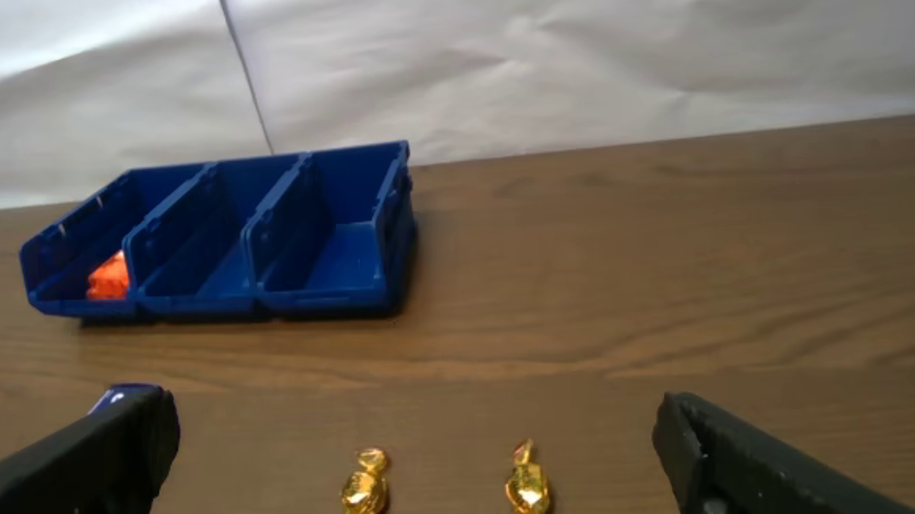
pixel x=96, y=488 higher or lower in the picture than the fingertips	lower
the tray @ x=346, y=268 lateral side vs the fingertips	left
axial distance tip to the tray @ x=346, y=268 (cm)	30.6
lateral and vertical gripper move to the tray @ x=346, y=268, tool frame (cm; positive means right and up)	-7.1, -16.4
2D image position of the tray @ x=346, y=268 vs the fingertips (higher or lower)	higher
